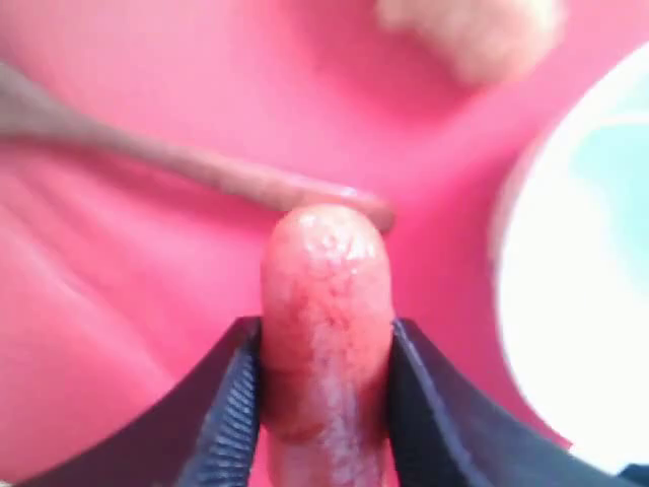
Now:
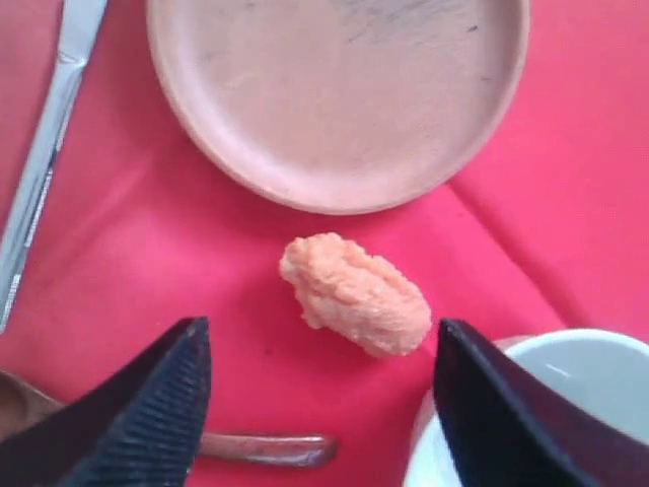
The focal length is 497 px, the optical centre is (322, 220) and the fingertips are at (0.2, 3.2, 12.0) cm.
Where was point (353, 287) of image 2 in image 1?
out of view
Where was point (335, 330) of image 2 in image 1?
[423, 25]
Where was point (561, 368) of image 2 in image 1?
out of view
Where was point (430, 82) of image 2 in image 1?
out of view
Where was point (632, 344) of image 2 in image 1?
out of view
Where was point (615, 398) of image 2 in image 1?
out of view
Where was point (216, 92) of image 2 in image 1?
out of view
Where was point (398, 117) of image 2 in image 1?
out of view
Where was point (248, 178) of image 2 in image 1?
out of view
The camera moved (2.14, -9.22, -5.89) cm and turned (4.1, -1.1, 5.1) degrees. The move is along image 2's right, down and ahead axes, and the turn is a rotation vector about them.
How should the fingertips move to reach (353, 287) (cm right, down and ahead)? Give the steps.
Same point in image 1: out of view, so can't triangulate
Depth ≈ 19.1 cm
Right of the camera = (x - centre x) * depth / focal length = (353 - 322) * 19.1 / 497 = 1.2 cm
Down from the camera = (y - centre y) * depth / focal length = (287 - 220) * 19.1 / 497 = 2.6 cm
Offset = (right, down, depth) - fingertips = (1.2, 2.6, 19.1) - (0.2, 3.2, 12.0) = (1.0, -0.6, 7.1) cm
Between the fingers? no
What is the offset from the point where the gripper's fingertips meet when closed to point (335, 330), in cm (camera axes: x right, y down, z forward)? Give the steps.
Same point in image 1: (423, 25)
Lens distortion: small
With the camera's turn undone = (423, 25) rotated by (-4.1, 1.1, -5.1) degrees = (414, 56)
Disparity in y = 56 - 330 = -274 px
Pixels from centre = 56 - 220 = -164 px
Depth = (focal length * move down - pixels from centre * move ahead) / disparity = (497 * (-9.22) - (-164) * (-5.89)) / (-274) = (-4582.34 - 965.96) / (-274) = -5548.3 / (-274) = 20.2 cm
Right of the camera = (x - centre x) * depth / focal length = (335 - 322) * 20.2 / 497 = 0.5 cm
Down from the camera = (y - centre y) * depth / focal length = (330 - 220) * 20.2 / 497 = 4.5 cm
Offset = (right, down, depth) - fingertips = (0.5, 4.5, 20.2) - (0.2, 3.2, 12.0) = (0.3, 1.3, 8.2) cm
Between the fingers? no
